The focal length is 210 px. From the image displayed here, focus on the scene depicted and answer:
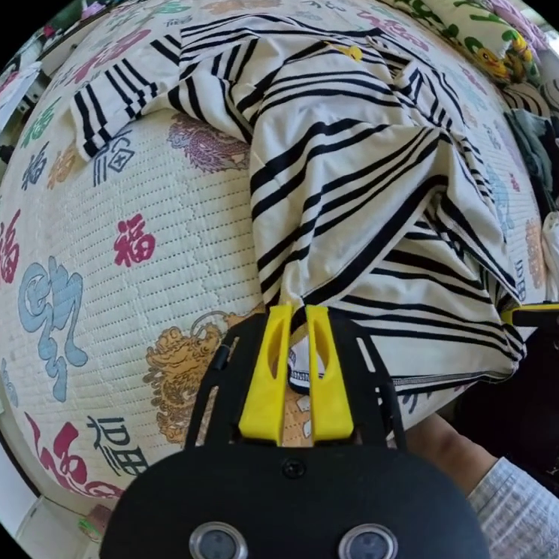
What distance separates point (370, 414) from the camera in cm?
5.7

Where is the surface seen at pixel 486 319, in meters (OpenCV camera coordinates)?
(0.244, 0.041, 0.168)

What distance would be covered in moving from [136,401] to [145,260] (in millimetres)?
126

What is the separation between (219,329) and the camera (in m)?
0.162

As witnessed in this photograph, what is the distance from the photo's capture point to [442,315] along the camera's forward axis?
0.172 metres

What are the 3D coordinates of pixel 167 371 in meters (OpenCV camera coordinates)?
(-0.097, 0.075, 0.154)

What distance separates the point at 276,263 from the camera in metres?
0.155

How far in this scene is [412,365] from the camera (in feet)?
0.558

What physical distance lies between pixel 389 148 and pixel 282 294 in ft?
0.562

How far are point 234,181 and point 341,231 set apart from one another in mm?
98

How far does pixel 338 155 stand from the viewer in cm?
16.3

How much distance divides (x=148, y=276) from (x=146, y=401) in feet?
0.362

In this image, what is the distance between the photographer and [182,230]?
0.161 meters

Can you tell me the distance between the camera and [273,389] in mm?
70

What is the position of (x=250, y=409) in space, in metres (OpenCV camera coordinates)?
(-0.011, 0.044, 0.063)

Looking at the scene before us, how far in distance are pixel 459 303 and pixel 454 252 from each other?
56 millimetres

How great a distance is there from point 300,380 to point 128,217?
20.2cm

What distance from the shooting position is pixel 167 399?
0.497ft
